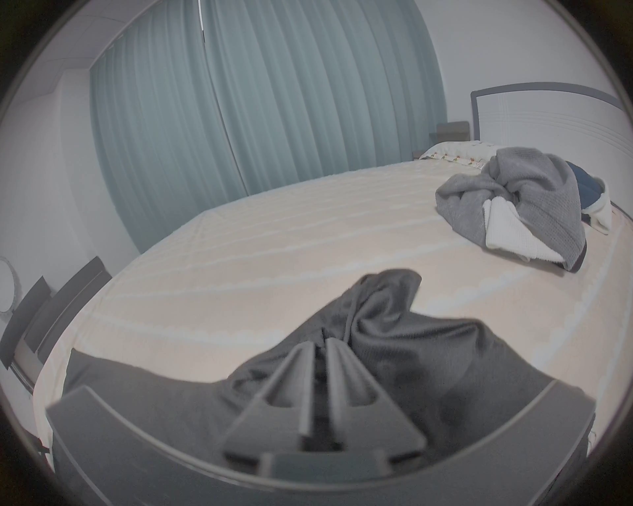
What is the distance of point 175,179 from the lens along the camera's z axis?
1.168 m

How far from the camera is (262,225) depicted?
39.7 cm

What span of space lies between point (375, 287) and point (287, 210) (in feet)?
1.240

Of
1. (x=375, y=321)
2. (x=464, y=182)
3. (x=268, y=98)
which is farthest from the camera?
(x=268, y=98)

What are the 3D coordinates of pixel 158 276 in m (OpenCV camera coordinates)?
(-0.364, 0.053, 0.306)

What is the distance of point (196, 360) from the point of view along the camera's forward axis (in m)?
0.121

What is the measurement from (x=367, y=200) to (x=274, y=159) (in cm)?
102.0

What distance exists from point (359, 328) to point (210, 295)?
193mm

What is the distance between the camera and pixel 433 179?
432mm

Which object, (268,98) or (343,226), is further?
(268,98)

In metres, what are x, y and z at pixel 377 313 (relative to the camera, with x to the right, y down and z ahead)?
(0.042, 0.041, 0.111)

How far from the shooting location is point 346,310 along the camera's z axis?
11.6 centimetres

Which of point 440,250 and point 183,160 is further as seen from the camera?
point 183,160

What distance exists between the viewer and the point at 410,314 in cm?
10.5

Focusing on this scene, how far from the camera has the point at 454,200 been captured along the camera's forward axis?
0.688 ft

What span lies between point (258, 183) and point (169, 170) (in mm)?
874

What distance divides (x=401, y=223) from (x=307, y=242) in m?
0.151

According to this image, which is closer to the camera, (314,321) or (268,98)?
(314,321)

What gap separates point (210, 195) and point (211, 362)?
1500 mm

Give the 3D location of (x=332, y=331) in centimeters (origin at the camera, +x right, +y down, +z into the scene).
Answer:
(1.1, 5.2, 10.8)

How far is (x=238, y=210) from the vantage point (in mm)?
665

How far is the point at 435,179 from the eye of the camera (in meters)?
0.428

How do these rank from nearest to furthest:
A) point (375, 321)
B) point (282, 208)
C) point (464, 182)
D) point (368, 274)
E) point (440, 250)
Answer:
point (375, 321)
point (368, 274)
point (440, 250)
point (464, 182)
point (282, 208)
